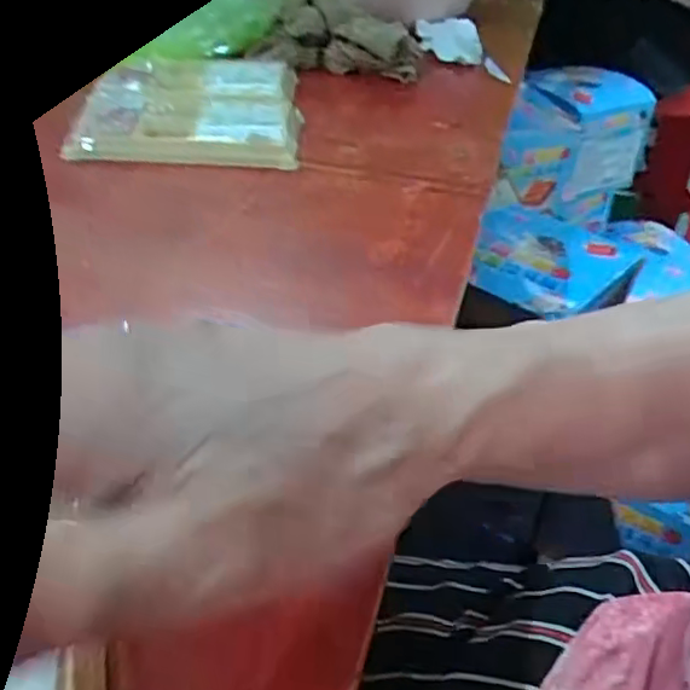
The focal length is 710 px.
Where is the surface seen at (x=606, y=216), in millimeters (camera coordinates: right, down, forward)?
(402, -197, 1094)

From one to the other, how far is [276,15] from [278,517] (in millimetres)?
515

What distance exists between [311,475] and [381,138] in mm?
359

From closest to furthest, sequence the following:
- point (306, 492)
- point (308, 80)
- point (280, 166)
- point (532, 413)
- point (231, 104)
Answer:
point (306, 492), point (532, 413), point (280, 166), point (231, 104), point (308, 80)

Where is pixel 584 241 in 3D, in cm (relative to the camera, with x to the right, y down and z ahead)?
(22.2, -9.6, 65.8)

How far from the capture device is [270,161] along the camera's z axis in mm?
418

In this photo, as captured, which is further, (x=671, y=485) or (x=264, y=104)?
(x=264, y=104)

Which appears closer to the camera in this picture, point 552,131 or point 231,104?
point 231,104

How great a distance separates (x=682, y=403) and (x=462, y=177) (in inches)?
9.15

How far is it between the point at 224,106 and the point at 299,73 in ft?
0.331

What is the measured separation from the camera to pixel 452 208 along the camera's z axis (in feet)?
1.299

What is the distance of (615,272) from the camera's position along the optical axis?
0.644 m

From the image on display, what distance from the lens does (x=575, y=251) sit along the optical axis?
644mm

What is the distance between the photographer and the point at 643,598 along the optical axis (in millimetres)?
334

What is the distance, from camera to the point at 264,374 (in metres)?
0.146

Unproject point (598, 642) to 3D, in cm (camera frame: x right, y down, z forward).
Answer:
(11.2, 13.1, 31.3)

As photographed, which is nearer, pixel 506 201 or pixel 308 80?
pixel 308 80

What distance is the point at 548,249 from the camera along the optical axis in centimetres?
64.8

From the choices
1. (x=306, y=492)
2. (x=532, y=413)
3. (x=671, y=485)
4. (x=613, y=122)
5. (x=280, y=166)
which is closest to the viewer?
(x=306, y=492)

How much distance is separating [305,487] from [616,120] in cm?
95.8

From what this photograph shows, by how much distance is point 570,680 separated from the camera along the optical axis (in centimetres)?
30.0

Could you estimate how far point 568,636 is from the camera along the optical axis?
0.330 meters

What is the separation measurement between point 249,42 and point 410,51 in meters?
0.126
